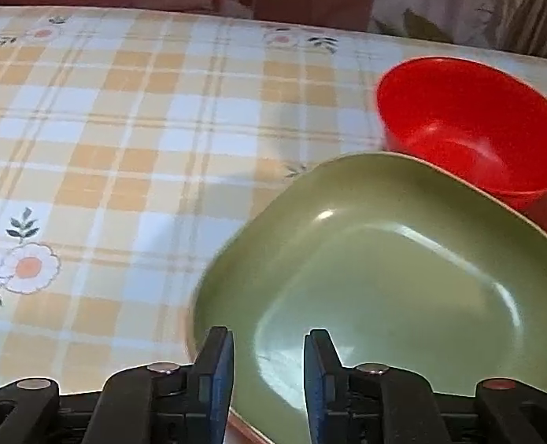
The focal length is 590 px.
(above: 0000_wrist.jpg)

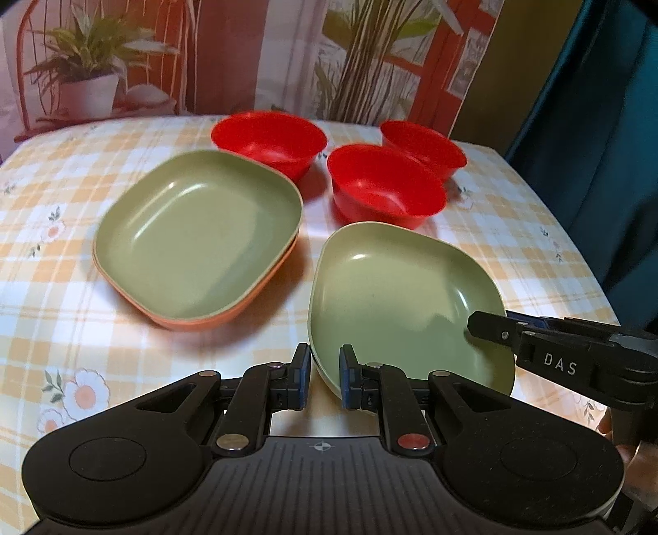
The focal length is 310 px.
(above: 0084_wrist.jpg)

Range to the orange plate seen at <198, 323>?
I'd say 17.2 centimeters.
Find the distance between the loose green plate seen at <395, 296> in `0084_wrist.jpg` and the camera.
The depth is 22.0 centimeters.
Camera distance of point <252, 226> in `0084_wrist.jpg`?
Estimated at 24.6 centimeters.
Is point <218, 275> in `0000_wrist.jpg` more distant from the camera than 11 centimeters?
yes
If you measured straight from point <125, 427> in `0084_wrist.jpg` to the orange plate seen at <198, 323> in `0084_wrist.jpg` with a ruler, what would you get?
Just about 12.0 centimeters.
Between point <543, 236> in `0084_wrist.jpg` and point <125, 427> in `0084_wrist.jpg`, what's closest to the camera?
It's point <125, 427> in `0084_wrist.jpg`.
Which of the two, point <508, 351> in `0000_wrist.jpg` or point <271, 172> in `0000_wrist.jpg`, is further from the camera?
Point <271, 172> in `0000_wrist.jpg`.
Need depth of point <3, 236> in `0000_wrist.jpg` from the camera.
Estimated at 28.9 centimeters.
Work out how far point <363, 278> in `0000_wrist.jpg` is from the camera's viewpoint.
Roughly 27.2 centimeters.
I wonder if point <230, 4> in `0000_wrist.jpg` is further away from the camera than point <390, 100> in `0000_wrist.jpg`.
yes
